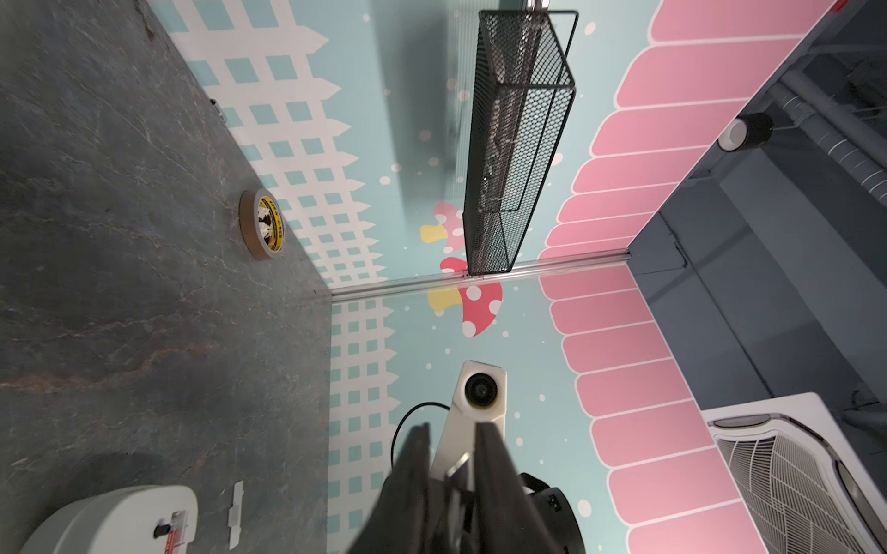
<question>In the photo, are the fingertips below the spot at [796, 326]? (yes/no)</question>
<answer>Yes</answer>
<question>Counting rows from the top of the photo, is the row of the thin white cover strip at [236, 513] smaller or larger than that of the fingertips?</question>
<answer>Larger</answer>
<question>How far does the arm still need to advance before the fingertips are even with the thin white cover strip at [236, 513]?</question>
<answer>127 millimeters</answer>
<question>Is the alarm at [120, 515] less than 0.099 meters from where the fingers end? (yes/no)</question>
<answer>No</answer>
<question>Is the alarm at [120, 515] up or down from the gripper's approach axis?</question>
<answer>Down</answer>
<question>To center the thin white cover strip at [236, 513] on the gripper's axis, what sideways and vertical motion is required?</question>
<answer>Left 231 millimeters, down 288 millimeters</answer>
